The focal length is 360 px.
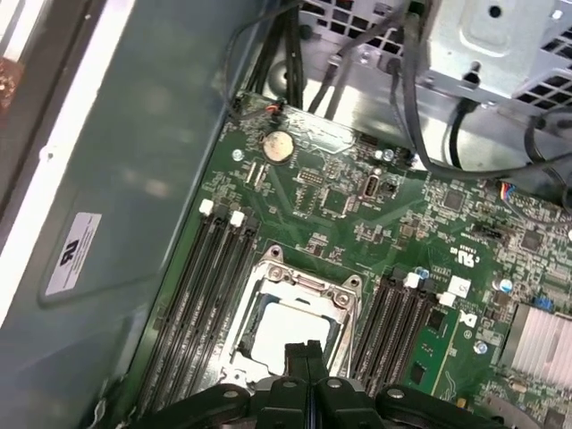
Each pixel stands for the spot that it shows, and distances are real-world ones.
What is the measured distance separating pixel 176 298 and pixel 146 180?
0.10 metres

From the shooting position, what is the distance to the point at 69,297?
132mm

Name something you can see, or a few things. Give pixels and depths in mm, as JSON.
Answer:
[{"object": "green motherboard", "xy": [402, 224], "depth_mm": 234}, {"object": "cpu cover", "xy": [304, 286], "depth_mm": 228}]

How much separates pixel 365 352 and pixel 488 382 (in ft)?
0.28

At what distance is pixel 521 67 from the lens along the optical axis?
0.517ft

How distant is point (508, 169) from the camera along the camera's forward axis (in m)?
0.23

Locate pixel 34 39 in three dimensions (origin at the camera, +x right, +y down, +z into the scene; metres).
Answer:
(-0.062, -0.044, 0.087)

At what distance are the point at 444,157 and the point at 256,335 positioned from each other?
17.7cm

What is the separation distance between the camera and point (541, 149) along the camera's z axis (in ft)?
0.83

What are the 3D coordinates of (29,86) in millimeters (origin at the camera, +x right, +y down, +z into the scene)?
(-63, -33, 86)

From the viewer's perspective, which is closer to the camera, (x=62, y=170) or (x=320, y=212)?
(x=62, y=170)

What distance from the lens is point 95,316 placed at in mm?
160

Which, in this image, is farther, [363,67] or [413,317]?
[363,67]

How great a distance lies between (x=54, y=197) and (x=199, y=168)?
145 millimetres

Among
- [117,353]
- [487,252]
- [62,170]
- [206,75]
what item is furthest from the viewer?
[487,252]

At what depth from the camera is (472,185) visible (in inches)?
9.35

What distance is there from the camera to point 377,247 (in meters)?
0.23

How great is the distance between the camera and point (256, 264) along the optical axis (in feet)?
0.76
